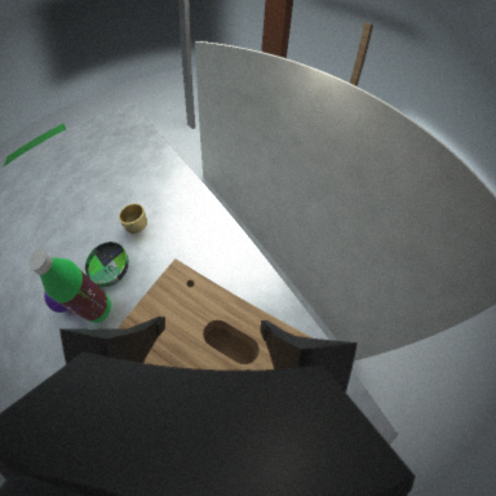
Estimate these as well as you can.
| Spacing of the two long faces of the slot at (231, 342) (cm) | 3.4 |
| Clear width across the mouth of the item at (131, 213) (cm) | 4.8 |
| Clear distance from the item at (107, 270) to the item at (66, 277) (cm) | 0.8 |
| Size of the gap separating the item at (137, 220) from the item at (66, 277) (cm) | 12.8 |
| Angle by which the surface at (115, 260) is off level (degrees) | 1 |
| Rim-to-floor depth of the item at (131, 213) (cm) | 2.7 |
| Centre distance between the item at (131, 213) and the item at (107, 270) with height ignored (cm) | 10.6 |
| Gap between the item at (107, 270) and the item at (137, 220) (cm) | 3.5 |
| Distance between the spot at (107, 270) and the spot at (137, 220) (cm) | 11.0 |
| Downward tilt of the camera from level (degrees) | 57 |
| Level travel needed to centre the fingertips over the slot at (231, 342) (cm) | 1.7 |
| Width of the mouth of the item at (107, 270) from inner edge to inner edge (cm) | 8.6 |
